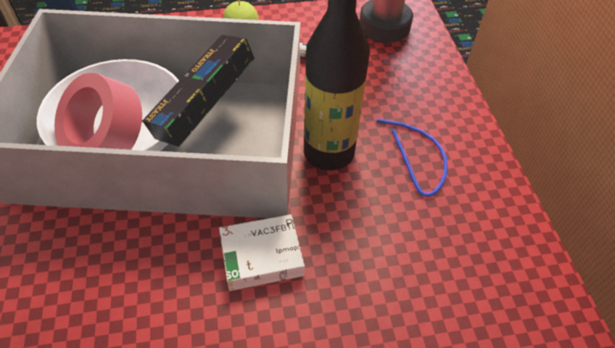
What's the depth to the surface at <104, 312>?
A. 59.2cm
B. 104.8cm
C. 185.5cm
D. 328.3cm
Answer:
A. 59.2cm
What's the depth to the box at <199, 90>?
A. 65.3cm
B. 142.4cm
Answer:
A. 65.3cm
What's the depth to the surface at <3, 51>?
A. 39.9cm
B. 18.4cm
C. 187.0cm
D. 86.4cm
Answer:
D. 86.4cm
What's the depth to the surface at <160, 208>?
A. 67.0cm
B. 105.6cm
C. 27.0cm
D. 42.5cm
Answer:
A. 67.0cm
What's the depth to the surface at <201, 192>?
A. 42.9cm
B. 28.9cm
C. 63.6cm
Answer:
C. 63.6cm
